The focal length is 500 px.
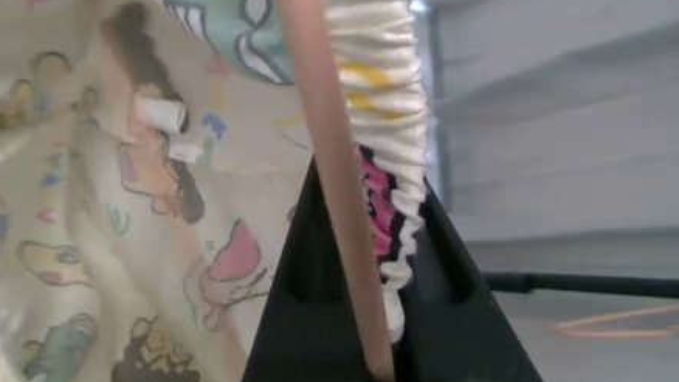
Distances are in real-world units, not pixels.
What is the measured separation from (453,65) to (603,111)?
512 mm

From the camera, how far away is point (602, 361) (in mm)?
1259

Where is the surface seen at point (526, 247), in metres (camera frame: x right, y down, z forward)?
(0.509, 0.153, 1.408)

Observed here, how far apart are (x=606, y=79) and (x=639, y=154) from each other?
20.7cm

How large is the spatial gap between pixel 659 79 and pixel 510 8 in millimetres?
486

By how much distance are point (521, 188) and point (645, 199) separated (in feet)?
1.126

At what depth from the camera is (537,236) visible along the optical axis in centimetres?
140.0

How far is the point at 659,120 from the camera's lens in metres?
1.201

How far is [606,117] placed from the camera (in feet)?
4.272

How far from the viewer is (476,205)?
160.0 cm

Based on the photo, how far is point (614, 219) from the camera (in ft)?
4.185

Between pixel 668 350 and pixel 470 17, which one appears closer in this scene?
pixel 668 350

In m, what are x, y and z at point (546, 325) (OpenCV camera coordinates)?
(0.545, 0.353, 1.372)

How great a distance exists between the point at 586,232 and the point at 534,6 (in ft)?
2.152

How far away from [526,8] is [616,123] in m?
0.432

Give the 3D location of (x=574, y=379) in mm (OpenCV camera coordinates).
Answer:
(588, 471, 1309)

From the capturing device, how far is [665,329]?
1143 millimetres

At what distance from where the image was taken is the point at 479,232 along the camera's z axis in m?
1.518

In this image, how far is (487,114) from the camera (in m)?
1.571
